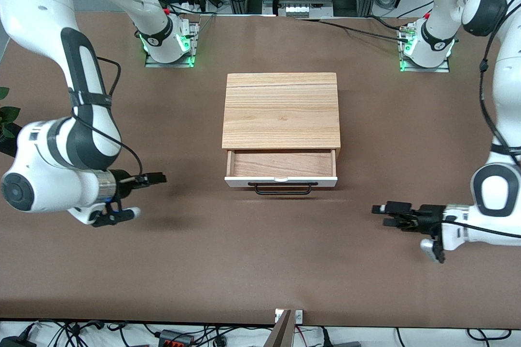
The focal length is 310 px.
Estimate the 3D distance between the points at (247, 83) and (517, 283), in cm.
106.3
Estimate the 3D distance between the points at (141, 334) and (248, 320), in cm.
32.9
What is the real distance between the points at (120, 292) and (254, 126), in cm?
67.1
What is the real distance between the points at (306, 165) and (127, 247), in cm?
64.8
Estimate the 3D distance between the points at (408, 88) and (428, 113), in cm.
12.8
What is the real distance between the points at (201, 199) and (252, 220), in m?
0.19
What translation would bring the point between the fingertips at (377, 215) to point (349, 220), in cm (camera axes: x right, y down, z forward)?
-3.8, 4.5, 21.4
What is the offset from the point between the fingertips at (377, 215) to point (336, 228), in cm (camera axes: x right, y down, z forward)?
-8.1, 7.1, 20.6
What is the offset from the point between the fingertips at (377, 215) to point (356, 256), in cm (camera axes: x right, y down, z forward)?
-2.1, 15.6, 17.8
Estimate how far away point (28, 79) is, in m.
1.25
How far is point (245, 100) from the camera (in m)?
0.97
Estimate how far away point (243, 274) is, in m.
1.01
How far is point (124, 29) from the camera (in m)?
1.32
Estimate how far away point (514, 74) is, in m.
0.62
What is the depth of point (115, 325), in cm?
95.7
